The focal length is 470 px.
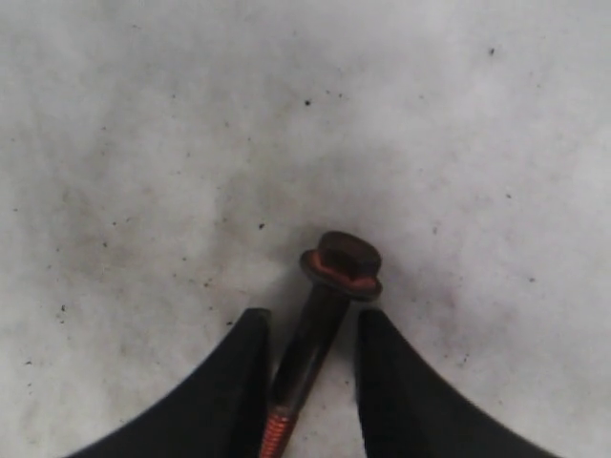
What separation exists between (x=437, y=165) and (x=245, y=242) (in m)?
0.05

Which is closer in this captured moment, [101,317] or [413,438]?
[413,438]

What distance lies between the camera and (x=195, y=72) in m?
0.12

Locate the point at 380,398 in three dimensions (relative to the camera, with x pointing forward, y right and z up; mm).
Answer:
(90, 14, -36)

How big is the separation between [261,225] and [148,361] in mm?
51

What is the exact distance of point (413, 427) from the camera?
0.07 metres

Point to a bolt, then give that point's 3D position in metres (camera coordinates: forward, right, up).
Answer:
(344, 262), at (0.106, 0.009, -0.012)

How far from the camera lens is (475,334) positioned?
4.71 inches

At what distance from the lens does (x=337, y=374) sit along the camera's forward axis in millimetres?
126

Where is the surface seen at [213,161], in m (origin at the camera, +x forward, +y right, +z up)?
(0.122, -0.024, 0.012)

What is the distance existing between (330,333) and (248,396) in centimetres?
3.0

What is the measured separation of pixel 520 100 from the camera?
11.0cm

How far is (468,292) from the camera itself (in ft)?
0.39

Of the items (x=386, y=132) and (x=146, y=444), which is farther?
(x=386, y=132)

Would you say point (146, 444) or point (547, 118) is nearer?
point (146, 444)

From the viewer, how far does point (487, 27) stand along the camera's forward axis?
10.9cm

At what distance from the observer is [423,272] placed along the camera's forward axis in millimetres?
119

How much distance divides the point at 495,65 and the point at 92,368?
13.4 cm
